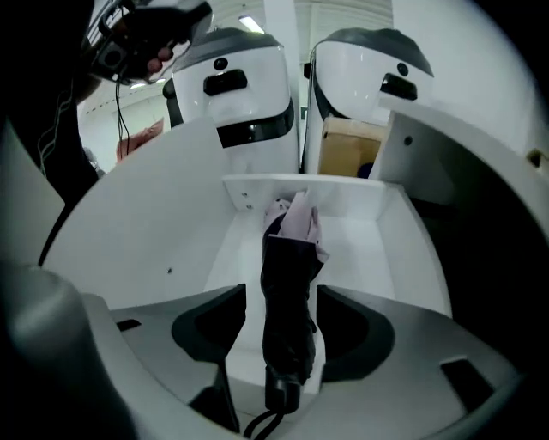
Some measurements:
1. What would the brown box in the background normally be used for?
It is normally used for holding, storing or carrying things.
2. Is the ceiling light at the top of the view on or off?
On
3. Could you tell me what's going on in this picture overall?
A wide-angle view looks past dark gripper jaws, with a long dark item topped by pale pinkish fabric between them, above a white tray-like surface. Behind it stand two rounded white machines with dark tops, next to a brown box. Part of a person's hand and some dark equipment with cables show at the upper left.
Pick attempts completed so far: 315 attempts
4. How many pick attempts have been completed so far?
So far, 315 pick attempts have been completed.
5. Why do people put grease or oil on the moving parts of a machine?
It reduces friction, so the parts move smoothly and wear out more slowly.
6. Which of the spot at pixel (308, 151) and the point at (369, 250) is the camera farther from?
The spot at pixel (308, 151)
